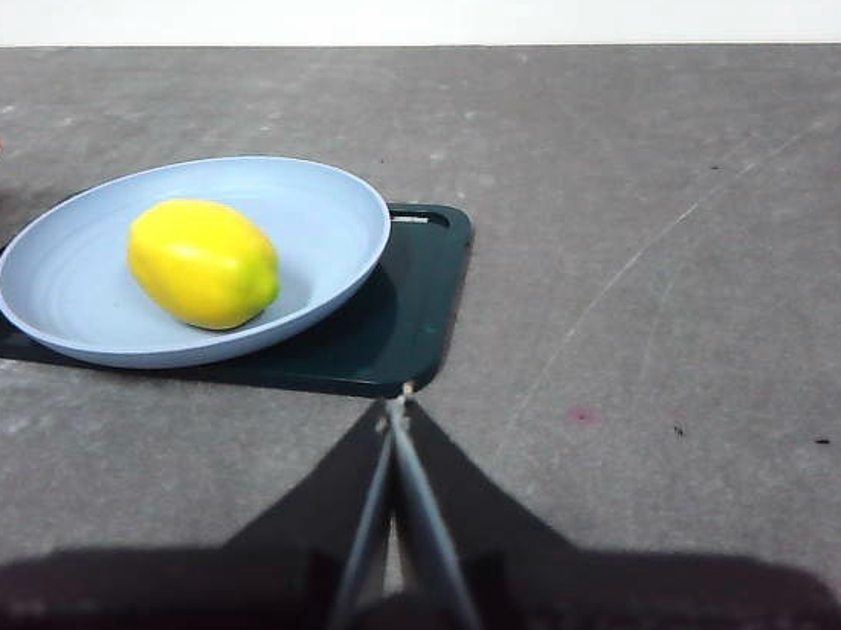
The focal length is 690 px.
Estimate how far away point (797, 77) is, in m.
0.59
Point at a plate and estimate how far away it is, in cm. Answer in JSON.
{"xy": [328, 217], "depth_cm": 40.2}
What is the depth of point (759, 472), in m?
0.26
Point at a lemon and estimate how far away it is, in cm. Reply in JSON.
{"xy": [202, 263], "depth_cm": 30.7}
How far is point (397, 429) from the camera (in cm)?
11.4
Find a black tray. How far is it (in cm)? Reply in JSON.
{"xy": [397, 316], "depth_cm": 34.0}
